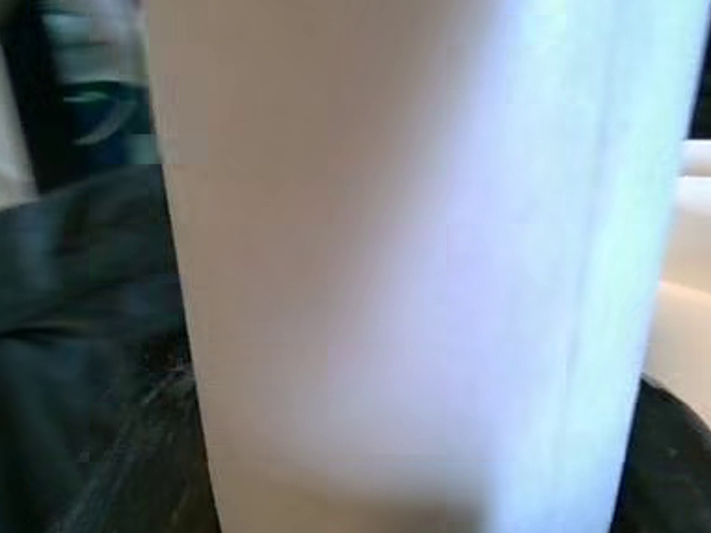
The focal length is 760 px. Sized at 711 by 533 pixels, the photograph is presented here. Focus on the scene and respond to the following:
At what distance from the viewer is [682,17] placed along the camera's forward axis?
0.175ft

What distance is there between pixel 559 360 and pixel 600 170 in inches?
0.53

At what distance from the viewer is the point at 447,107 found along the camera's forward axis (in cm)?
5.0

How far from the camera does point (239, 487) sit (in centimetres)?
6.0

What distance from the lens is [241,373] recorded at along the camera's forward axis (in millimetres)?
57

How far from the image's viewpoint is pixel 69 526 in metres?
0.062

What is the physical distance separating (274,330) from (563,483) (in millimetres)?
25

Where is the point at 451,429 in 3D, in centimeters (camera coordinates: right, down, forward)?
(0.7, 1.2, 5.3)

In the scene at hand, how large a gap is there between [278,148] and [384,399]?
0.019m

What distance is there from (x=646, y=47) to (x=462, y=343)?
2.4 centimetres

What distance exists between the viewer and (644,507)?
6.2 centimetres

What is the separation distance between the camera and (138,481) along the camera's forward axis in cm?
6.2

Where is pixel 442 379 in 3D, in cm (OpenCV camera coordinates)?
(0.6, 0.8, 5.2)

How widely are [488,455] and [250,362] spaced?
1.9 cm

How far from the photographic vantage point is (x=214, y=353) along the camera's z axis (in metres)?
0.059

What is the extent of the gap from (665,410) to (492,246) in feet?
0.103

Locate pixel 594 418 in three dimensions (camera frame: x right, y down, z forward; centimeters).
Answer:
(1.8, 1.2, 5.7)

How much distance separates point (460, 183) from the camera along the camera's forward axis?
0.165 feet
